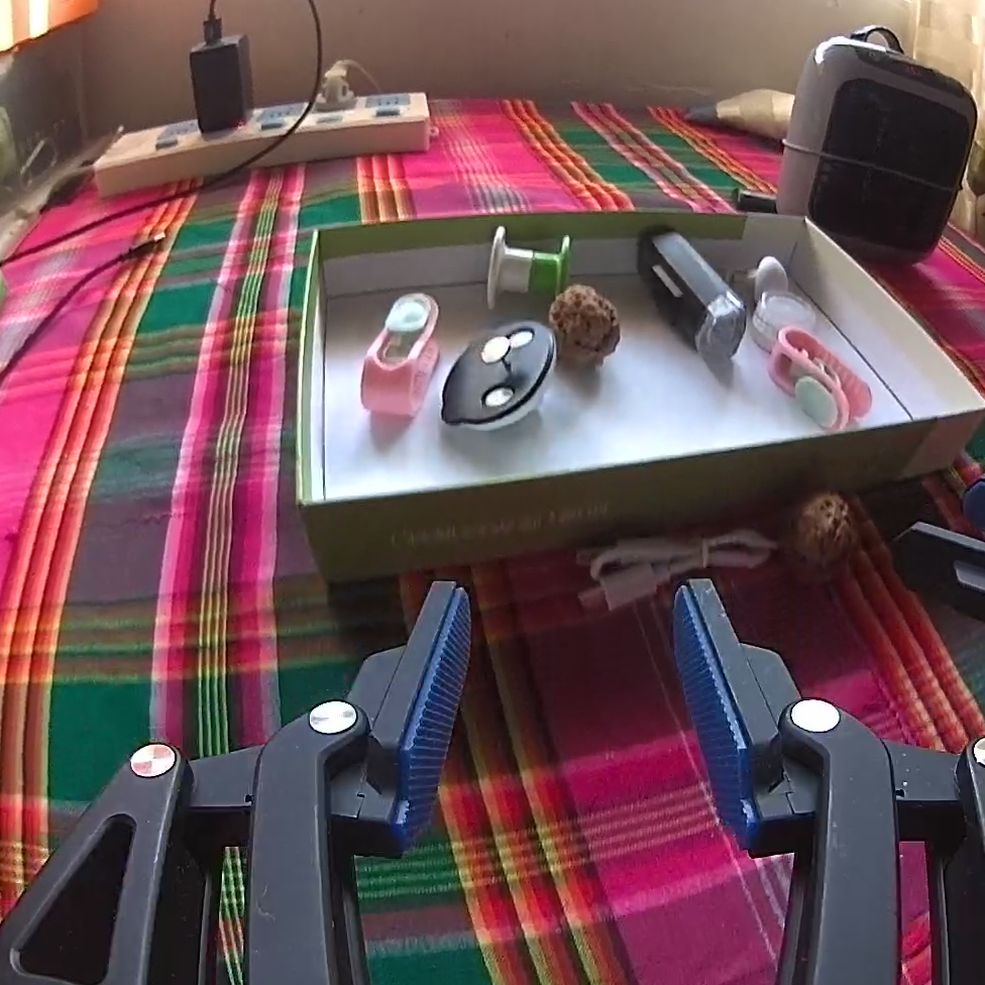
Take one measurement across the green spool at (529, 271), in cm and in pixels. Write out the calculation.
True span ~ 3.0 cm
Edges: (489, 266), (565, 276)
Span in pixels = sqrt((565 - 489)**2 + (276 - 266)**2) = 77 px
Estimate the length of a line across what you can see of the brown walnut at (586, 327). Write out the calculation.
True span ~ 3.2 cm
Edges: (571, 284), (599, 365)
Span in pixels = sqrt((599 - 571)**2 + (365 - 284)**2) = 86 px
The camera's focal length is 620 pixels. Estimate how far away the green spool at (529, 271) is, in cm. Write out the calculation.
Distance = focal length * true span / span in pixels = 620 * 3.0 / 77 = 24.2 cm
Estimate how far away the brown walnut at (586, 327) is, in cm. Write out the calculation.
Distance = focal length * true span / span in pixels = 620 * 3.2 / 86 = 23.1 cm
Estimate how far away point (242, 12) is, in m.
0.422
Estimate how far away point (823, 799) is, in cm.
6.2
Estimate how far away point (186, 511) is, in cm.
17.2
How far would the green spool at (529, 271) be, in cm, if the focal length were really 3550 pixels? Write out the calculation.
Distance = focal length * true span / span in pixels = 3550 * 3.0 / 77 = 138.3 cm
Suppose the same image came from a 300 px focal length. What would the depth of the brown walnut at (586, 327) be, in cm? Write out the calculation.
Distance = focal length * true span / span in pixels = 300 * 3.2 / 86 = 11.2 cm
